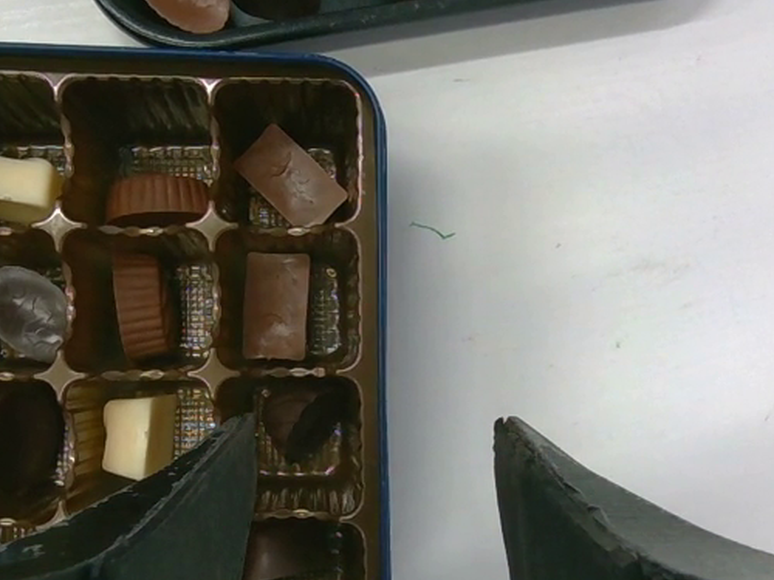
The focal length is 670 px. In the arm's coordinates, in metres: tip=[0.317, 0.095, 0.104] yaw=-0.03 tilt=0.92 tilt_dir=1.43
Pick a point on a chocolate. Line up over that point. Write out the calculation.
Chocolate: at (276, 166)
Going straight down, the gripper lands at: (353, 416)
Error right in the picture ~ -0.023 m
Error up in the picture ~ 0.081 m
Picture right, in the arm's axes = (cos(yaw), sin(yaw)) = (cos(-0.03), sin(-0.03)) = (1.000, -0.030)
Picture up, in the arm's axes = (-sin(yaw), cos(yaw)) = (0.030, 1.000)
Move = error right * picture right + error up * picture up = -0.023 * (1.000, -0.030) + 0.081 * (0.030, 1.000) = (-0.021, 0.082) m
Goal = tip + move = (0.317, 0.095) + (-0.021, 0.082) = (0.296, 0.177) m
Length of the move = sqrt((-0.021)**2 + 0.082**2) = 0.085 m
Lined up before the move (within 0.02 m)? 0.085 >= 0.02, so no
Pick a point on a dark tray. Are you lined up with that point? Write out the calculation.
Dark tray: at (358, 16)
Going straight down, the gripper lands at: (353, 416)
Error right in the picture ~ 0.006 m
Error up in the picture ~ 0.140 m
Picture right, in the arm's axes = (cos(yaw), sin(yaw)) = (cos(-0.03), sin(-0.03)) = (1.000, -0.030)
Picture up, in the arm's axes = (-sin(yaw), cos(yaw)) = (0.030, 1.000)
Move = error right * picture right + error up * picture up = 0.006 * (1.000, -0.030) + 0.140 * (0.030, 1.000) = (0.010, 0.140) m
Goal = tip + move = (0.317, 0.095) + (0.010, 0.140) = (0.327, 0.235) m
Length of the move = sqrt(0.010**2 + 0.140**2) = 0.140 m
Lined up (within 0.02 m)? 0.140 >= 0.02, so no
